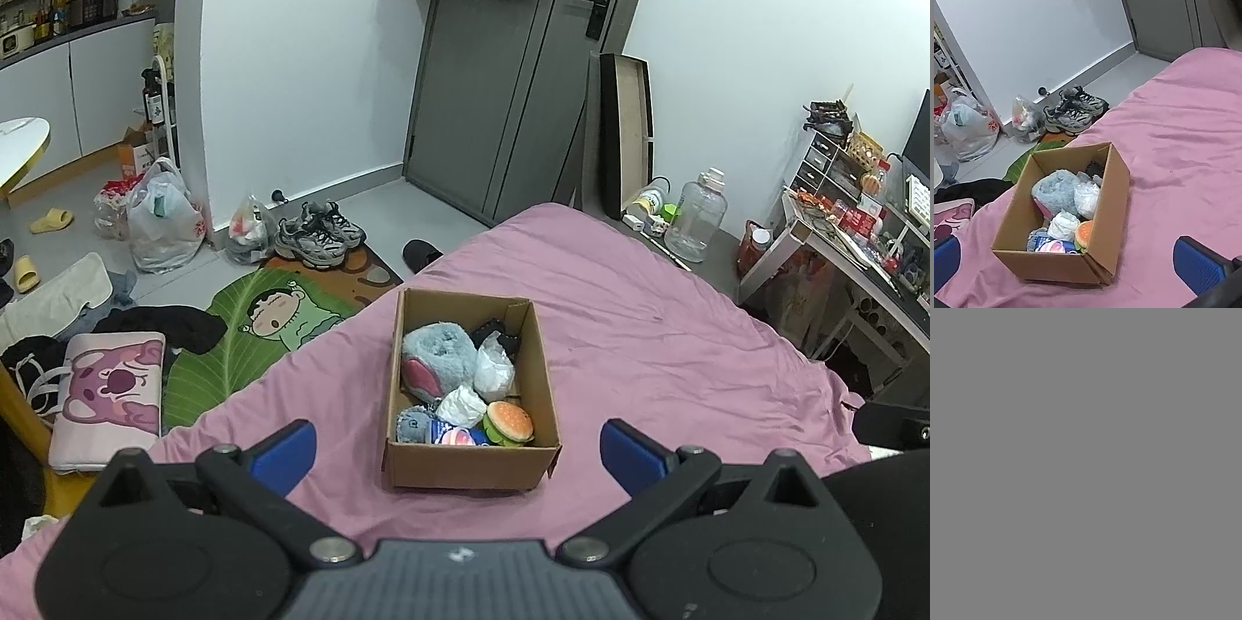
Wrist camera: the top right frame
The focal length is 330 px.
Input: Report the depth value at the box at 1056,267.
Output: 43.0 cm
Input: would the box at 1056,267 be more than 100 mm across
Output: yes
